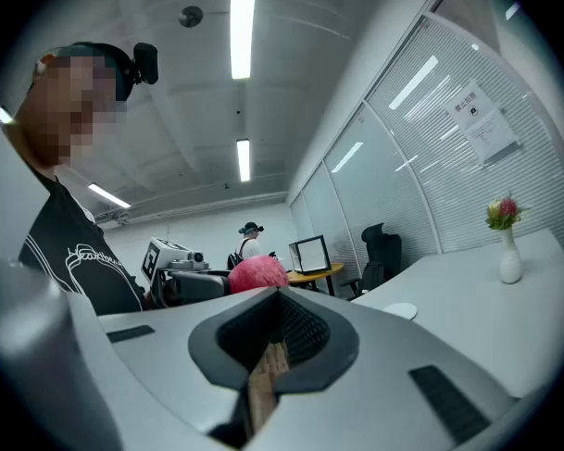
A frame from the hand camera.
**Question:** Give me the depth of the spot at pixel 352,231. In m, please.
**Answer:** Along the camera's viewing axis, the spot at pixel 352,231 is 1.889 meters out.

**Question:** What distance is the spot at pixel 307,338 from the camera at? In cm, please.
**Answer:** The spot at pixel 307,338 appears at a camera distance of 7.3 centimeters.

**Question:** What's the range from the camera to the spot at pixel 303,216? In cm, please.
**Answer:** From the viewpoint of this photo, the spot at pixel 303,216 is 353.4 centimeters away.

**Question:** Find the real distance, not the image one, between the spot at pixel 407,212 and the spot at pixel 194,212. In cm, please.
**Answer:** The real-world distance between the spot at pixel 407,212 and the spot at pixel 194,212 is approximately 496.5 centimeters.

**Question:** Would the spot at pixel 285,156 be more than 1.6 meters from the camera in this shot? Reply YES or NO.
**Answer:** YES

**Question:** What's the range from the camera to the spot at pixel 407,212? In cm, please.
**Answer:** The z-distance from the camera to the spot at pixel 407,212 is 103.0 centimeters.

